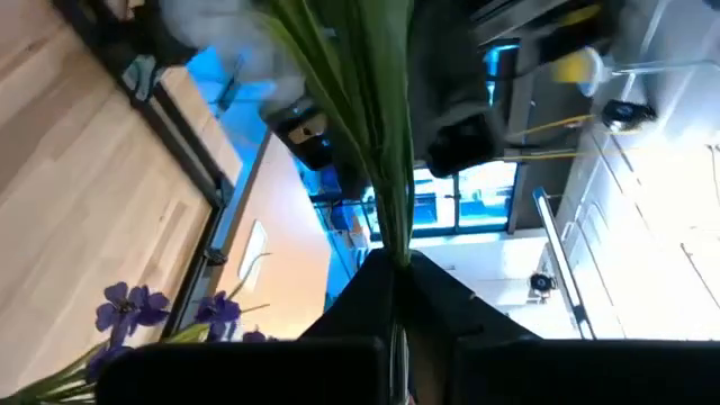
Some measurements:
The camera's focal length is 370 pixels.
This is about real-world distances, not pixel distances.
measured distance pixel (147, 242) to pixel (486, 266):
4580 millimeters.
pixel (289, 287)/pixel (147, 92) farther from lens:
Pixel (289, 287).
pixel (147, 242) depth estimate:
629 millimeters.
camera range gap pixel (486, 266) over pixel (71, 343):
4243 millimeters.
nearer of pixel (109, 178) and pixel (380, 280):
Pixel (380, 280).
